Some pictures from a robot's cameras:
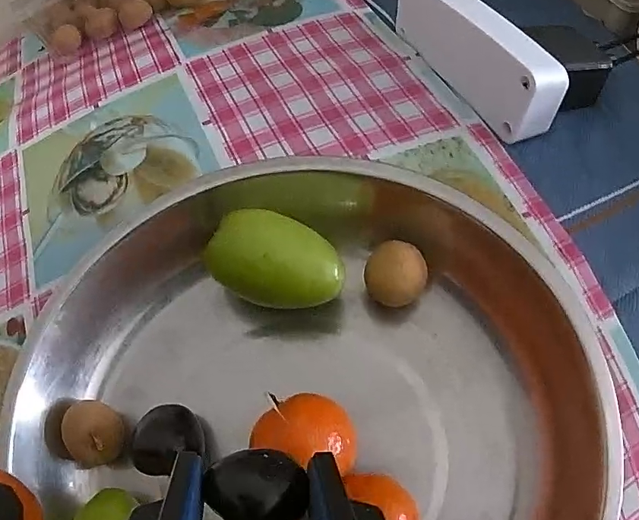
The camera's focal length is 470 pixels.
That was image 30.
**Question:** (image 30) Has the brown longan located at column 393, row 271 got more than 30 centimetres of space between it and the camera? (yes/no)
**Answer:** No

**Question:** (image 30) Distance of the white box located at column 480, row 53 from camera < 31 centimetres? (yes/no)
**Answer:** Yes

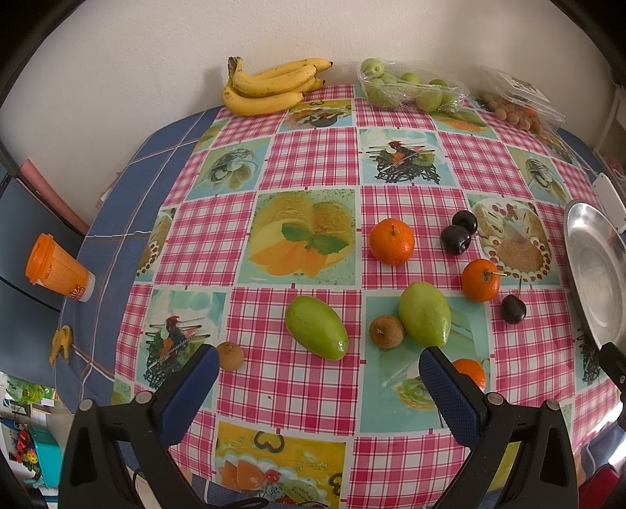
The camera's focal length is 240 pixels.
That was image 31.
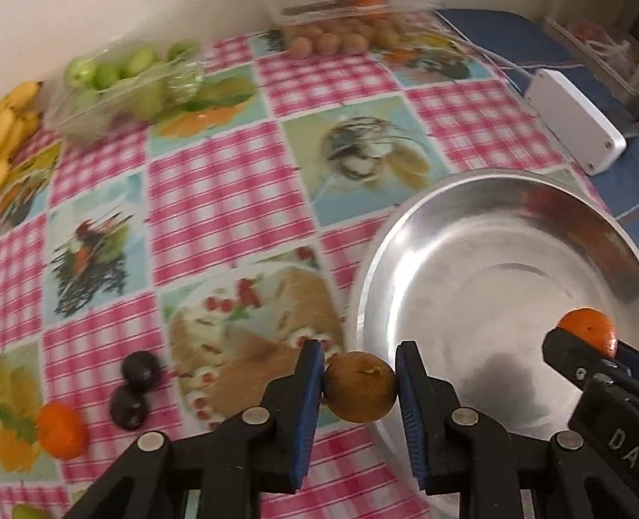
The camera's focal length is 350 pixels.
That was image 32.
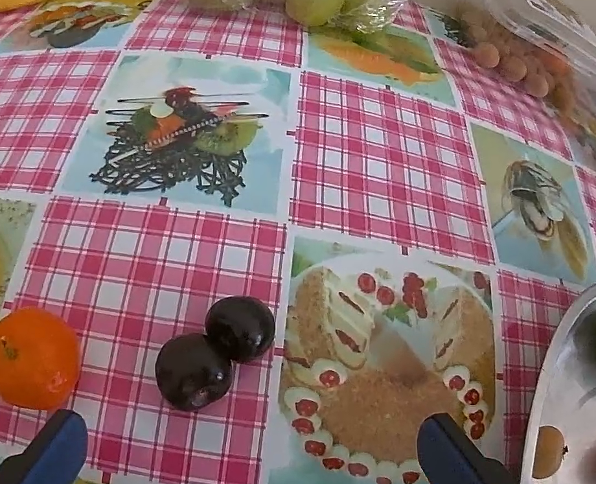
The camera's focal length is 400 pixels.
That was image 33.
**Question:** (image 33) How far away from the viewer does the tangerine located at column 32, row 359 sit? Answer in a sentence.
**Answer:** Seen from the camera, the tangerine located at column 32, row 359 lies at a depth of 10.9 centimetres.

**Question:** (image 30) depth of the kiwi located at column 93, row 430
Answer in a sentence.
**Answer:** Along the camera's viewing axis, the kiwi located at column 93, row 430 is 15.0 centimetres out.

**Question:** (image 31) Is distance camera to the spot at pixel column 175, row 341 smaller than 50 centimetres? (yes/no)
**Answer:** Yes

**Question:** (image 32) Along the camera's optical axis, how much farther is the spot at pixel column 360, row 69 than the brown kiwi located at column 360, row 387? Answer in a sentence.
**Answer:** The depth of the spot at pixel column 360, row 69 minus the depth of the brown kiwi located at column 360, row 387 comes out to 21.3 centimetres.

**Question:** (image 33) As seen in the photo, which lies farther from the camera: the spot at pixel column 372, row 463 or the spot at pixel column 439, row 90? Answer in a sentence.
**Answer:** Of the spot at pixel column 372, row 463 and the spot at pixel column 439, row 90, the more distant from the viewpoint is the spot at pixel column 439, row 90.

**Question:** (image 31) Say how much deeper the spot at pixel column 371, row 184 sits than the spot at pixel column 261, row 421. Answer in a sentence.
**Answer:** The additional distance from the camera to the spot at pixel column 371, row 184, beyond the spot at pixel column 261, row 421, is 8.2 centimetres.

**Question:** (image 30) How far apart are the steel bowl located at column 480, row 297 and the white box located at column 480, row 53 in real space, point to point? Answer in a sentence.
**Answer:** The steel bowl located at column 480, row 297 and the white box located at column 480, row 53 are 13.1 centimetres apart.

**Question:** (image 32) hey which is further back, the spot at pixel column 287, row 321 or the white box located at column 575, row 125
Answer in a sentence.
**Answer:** Seen from the camera, of the spot at pixel column 287, row 321 and the white box located at column 575, row 125 the further one is the white box located at column 575, row 125.

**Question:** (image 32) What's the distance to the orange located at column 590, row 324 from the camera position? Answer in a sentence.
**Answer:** The picture puts the orange located at column 590, row 324 at a depth of 12.8 centimetres.

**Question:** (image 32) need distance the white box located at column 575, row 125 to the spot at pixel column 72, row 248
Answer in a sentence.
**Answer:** In the real scene, the white box located at column 575, row 125 and the spot at pixel column 72, row 248 are separated by 46.5 centimetres, point to point.

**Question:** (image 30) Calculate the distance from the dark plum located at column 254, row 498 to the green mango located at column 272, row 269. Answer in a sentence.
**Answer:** The distance of the dark plum located at column 254, row 498 from the green mango located at column 272, row 269 is about 8.9 centimetres.

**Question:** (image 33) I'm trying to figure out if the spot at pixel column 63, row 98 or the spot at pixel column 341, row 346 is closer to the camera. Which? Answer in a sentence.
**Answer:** Between the spot at pixel column 63, row 98 and the spot at pixel column 341, row 346, the one more in the foreground is the spot at pixel column 341, row 346.

